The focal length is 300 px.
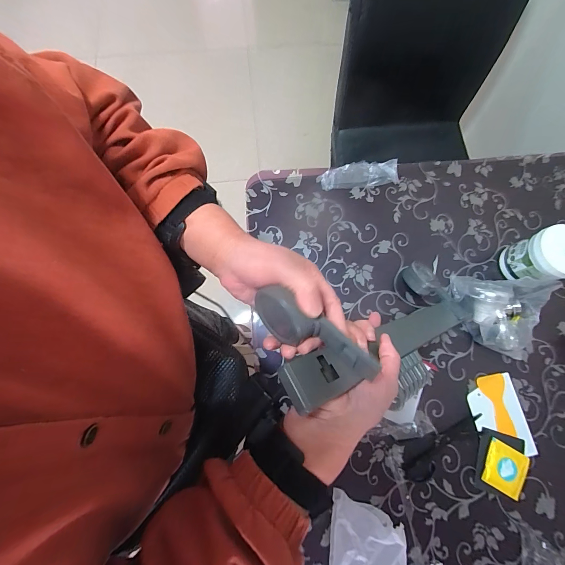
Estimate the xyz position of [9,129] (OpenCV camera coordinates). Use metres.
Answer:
(-0.147, -0.083, 0.165)

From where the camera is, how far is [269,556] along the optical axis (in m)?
0.200

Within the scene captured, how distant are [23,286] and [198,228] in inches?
5.02

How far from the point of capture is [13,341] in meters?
0.165

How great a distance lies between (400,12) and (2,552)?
117.1cm

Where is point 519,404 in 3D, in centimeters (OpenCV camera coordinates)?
(39.2, 20.0, 48.0)

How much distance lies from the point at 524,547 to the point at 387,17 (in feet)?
3.931

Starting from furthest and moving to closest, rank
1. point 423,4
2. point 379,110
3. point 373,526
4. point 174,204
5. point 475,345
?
point 379,110
point 423,4
point 475,345
point 373,526
point 174,204

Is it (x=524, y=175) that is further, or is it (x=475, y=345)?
(x=524, y=175)

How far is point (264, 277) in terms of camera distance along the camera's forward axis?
0.247 metres

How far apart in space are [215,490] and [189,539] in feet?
0.095

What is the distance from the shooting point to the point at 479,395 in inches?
18.99

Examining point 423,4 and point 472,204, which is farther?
point 423,4

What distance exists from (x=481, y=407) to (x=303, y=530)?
40.3 cm

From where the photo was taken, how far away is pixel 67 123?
18.7 centimetres

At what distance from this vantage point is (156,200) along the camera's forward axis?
0.261 metres

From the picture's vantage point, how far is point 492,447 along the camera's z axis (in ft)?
1.513

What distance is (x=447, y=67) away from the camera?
914mm

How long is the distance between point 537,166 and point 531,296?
309 mm

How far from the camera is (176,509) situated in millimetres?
233

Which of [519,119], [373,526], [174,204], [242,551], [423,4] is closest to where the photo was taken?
[242,551]

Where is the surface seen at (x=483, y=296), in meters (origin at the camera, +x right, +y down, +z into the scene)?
(0.326, 0.020, 0.462)

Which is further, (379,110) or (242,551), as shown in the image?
(379,110)
